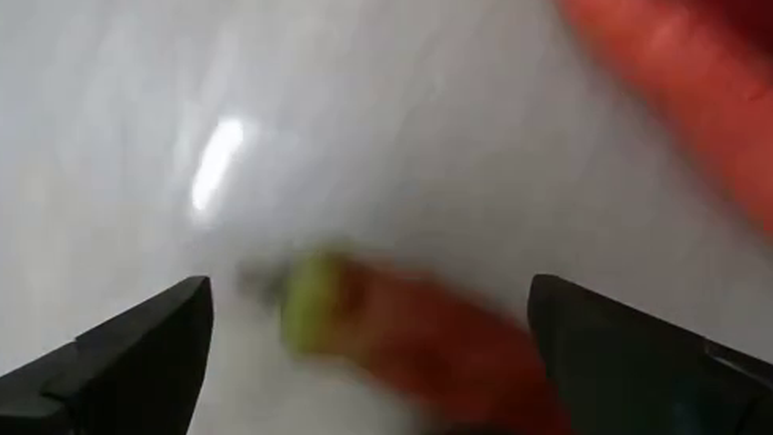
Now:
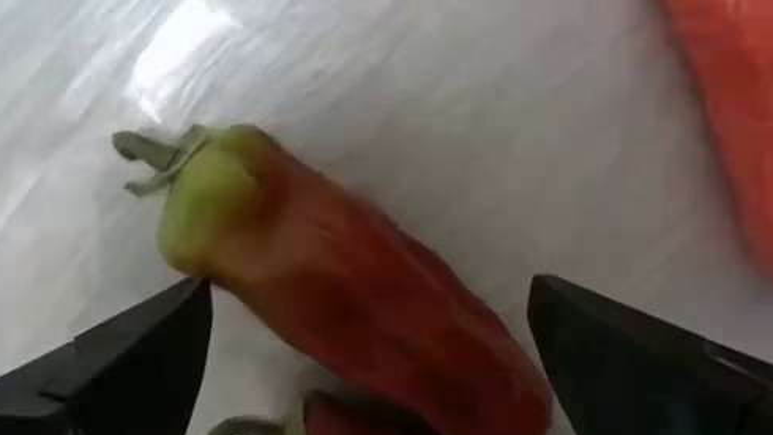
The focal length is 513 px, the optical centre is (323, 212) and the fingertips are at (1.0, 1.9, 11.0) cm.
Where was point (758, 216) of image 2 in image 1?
[746, 201]
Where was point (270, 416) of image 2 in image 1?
out of view
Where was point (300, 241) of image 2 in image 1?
[385, 315]
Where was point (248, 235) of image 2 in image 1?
[345, 321]
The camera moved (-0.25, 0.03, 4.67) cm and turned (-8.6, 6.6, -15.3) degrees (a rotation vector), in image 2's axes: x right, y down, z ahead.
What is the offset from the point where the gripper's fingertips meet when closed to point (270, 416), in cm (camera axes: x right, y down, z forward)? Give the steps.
Same point in image 1: out of view, so can't triangulate
Depth: about 15.2 cm
Right of the camera = (x - centre x) * depth / focal length = (270 - 323) * 15.2 / 513 = -1.6 cm
Down from the camera = (y - centre y) * depth / focal length = (416 - 212) * 15.2 / 513 = 6.0 cm
From the fingertips = (right, down, depth) - fingertips = (-1.6, 6.0, 15.2) - (1.0, 1.9, 11.0) = (-2.6, 4.1, 4.2) cm
Would the fingertips close on that exact spot? no
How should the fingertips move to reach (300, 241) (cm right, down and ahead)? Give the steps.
Same point in image 1: (385, 315)
Lens distortion: small
Without the rotation = (385, 315) rotated by (8.6, -6.6, 15.3) degrees = (307, 242)
Parallax in x = 307 - 300 = 7 px, too small to triangulate
Depth: about 11.0 cm
Right of the camera = (x - centre x) * depth / focal length = (300 - 323) * 11.0 / 513 = -0.5 cm
Down from the camera = (y - centre y) * depth / focal length = (241 - 212) * 11.0 / 513 = 0.6 cm
From the fingertips = (right, down, depth) - fingertips = (-0.5, 0.6, 11.0) - (1.0, 1.9, 11.0) = (-1.5, -1.3, 0.0) cm
Would the fingertips close on that exact spot? maybe
